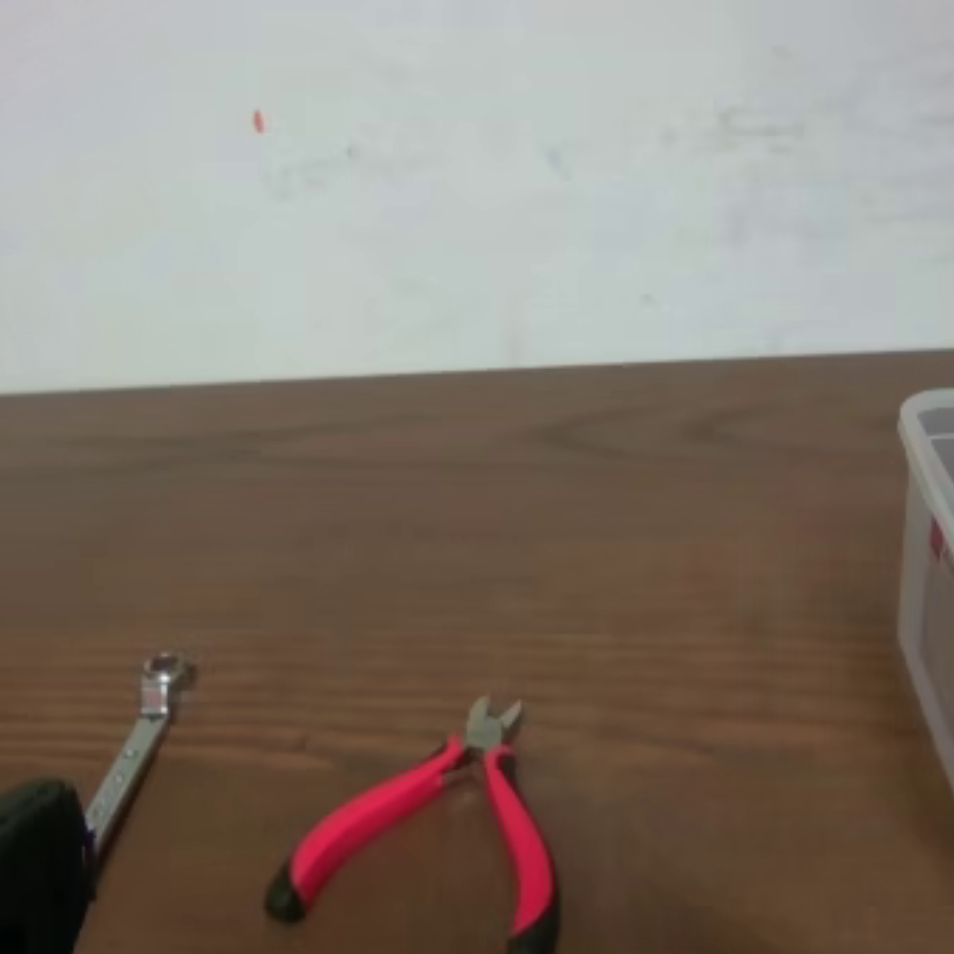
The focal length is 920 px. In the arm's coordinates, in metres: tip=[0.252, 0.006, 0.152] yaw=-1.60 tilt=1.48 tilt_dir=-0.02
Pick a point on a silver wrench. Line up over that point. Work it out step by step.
Silver wrench: pixel (171, 669)
Going straight down, the gripper lands: below the image
Offset right in the image ~ -0.158 m
Offset up in the image ~ 0.215 m
Image right, in the arm's axes = (cos(yaw), sin(yaw)) = (cos(-1.60), sin(-1.60)) = (-0.029, -1.000)
Image up, in the arm's axes = (-sin(yaw), cos(yaw)) = (1.000, -0.029)
Move = offset right * image right + offset up * image up = -0.158 * (-0.029, -1.000) + 0.215 * (1.000, -0.029) = (0.220, 0.152) m
New position = tip + move = (0.252, 0.006) + (0.220, 0.152) = (0.472, 0.158) m
Distance to move = sqrt(0.220**2 + 0.152**2) = 0.267 m
Lined up before the move (within 0.02 m)? 0.267 >= 0.02, so no
